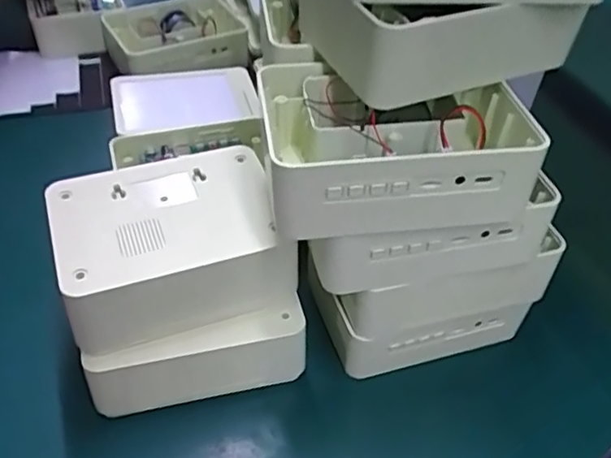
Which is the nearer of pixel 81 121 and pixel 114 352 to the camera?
pixel 114 352

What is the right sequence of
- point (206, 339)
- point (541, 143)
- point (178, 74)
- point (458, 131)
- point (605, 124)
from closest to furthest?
point (541, 143) < point (458, 131) < point (206, 339) < point (605, 124) < point (178, 74)

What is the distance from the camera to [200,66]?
67.1 centimetres

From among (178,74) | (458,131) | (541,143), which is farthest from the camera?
(178,74)

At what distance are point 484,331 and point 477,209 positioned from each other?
0.144 meters

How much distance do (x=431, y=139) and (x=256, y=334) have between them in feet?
0.523

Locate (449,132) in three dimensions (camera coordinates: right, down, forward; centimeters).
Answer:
(8.0, -5.4, 34.2)

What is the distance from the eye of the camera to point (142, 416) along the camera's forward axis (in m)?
0.405

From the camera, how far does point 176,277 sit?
347mm

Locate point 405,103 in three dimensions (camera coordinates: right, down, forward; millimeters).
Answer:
(55, -69, 338)

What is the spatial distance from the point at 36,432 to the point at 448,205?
28.6 cm

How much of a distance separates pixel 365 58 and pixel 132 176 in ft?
0.580

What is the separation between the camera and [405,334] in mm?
404

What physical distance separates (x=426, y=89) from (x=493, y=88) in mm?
52

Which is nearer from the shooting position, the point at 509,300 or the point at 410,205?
the point at 410,205

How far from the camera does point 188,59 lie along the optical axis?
2.169ft

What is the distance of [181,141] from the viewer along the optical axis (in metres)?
0.547

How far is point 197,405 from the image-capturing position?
16.25 inches

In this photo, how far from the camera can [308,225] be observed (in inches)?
12.66

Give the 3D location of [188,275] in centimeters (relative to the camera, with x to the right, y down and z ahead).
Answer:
(-6.6, 2.7, 35.0)

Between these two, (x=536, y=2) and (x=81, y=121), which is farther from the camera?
(x=81, y=121)

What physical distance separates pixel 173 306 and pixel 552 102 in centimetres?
38.5

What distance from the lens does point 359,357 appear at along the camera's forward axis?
412 millimetres
